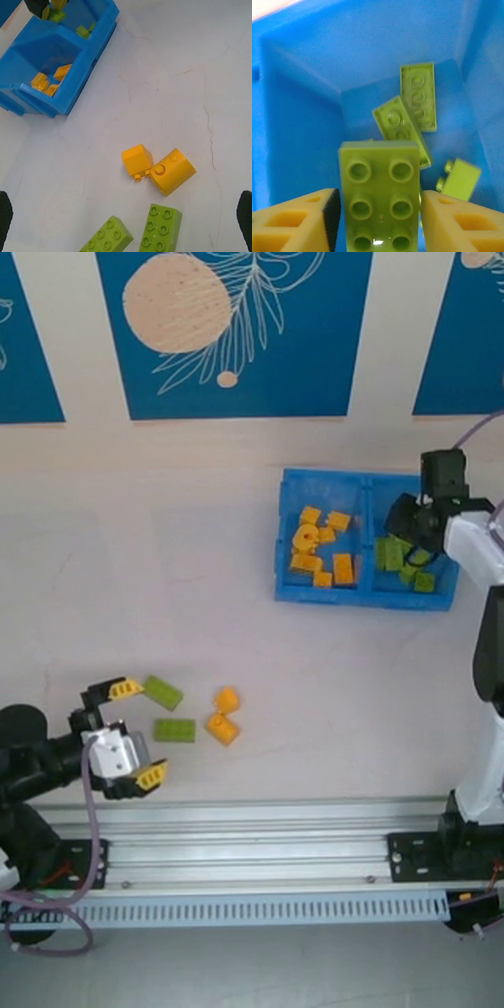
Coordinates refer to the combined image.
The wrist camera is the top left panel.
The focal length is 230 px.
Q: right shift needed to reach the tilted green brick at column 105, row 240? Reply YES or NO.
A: NO
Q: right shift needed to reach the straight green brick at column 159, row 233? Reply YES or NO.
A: YES
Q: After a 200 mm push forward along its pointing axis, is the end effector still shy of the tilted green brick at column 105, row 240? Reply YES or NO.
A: NO
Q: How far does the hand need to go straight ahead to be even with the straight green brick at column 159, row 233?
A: 3.8 in
